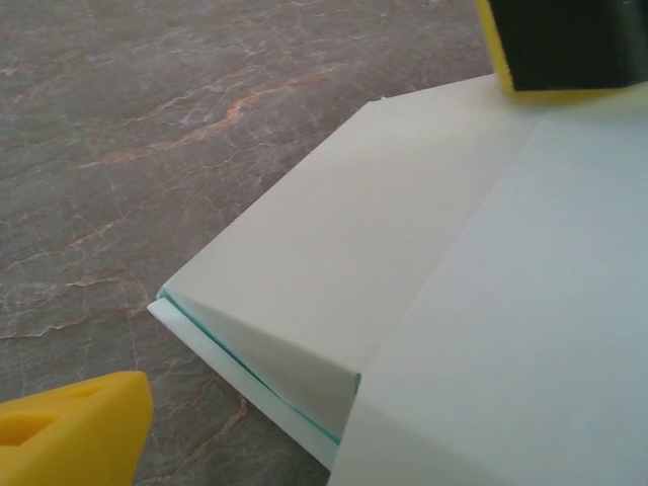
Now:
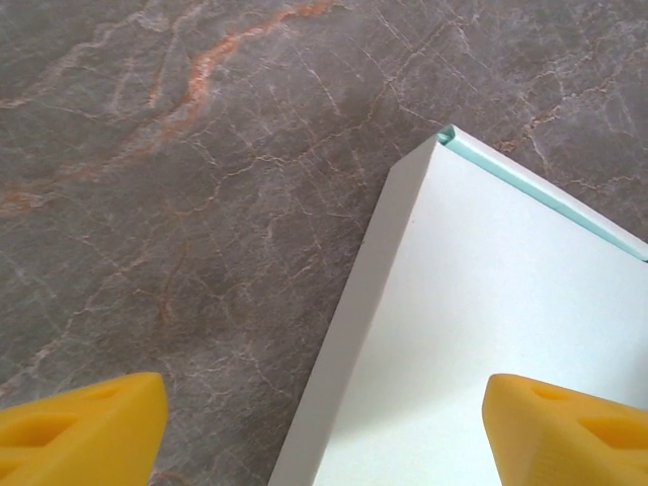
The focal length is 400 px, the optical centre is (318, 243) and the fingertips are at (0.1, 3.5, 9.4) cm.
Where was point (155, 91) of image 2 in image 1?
[208, 114]
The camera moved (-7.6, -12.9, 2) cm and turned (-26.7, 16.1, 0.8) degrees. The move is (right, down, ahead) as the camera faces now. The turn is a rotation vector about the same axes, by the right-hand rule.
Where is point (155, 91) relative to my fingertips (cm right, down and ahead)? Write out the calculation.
Match in image 1: (208, 114)
Lens distortion: small
With the camera's turn undone = (208, 114) rotated by (26.7, -16.1, -0.8) degrees = (-6, -200)
Shift in y = -200 - 91 = -291 px
Pixels from centre = -200 - 243 = -443 px
Depth = (focal length * move down - pixels from centre * move ahead) / shift = (400 * (-12.9) - (-443) * 2) / (-291) = (-5160 - (-886)) / (-291) = -4274 / (-291) = 14.7 cm
Right of the camera ~ -6.1 cm
Down from the camera ~ -5.7 cm
Offset = (right, down, depth) - fingertips = (-6.1, -5.7, 14.7) - (0.1, 3.5, 9.4) = (-6.2, -9.2, 5.3) cm
Between the fingers? no
